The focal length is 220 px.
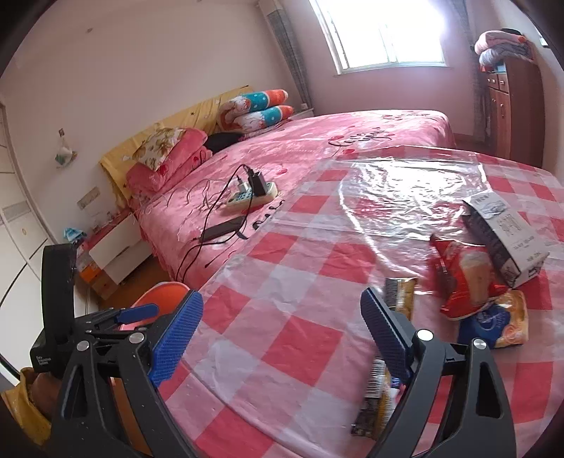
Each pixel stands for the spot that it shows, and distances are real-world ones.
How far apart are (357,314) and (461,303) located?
9.5 cm

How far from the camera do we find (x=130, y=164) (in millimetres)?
1533

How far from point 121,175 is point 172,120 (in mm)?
738

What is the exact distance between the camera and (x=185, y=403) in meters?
0.14

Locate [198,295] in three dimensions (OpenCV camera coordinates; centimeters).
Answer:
(-4.6, 3.3, 10.8)

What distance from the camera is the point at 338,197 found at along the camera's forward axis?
1.148 feet

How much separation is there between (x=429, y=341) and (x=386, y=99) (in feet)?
9.14

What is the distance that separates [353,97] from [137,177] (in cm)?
255.7

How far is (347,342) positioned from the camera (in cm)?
16.1

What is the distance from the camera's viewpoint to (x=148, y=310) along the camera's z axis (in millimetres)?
223

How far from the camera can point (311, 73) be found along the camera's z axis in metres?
2.38

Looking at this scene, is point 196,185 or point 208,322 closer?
point 208,322

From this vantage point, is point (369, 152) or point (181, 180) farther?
point (181, 180)

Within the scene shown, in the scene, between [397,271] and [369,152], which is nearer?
[397,271]

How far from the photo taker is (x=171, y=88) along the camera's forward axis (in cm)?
164.0

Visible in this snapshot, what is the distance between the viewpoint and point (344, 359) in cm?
15.0

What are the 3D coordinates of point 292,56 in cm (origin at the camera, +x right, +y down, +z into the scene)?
(11.5, -240.8, 221.9)
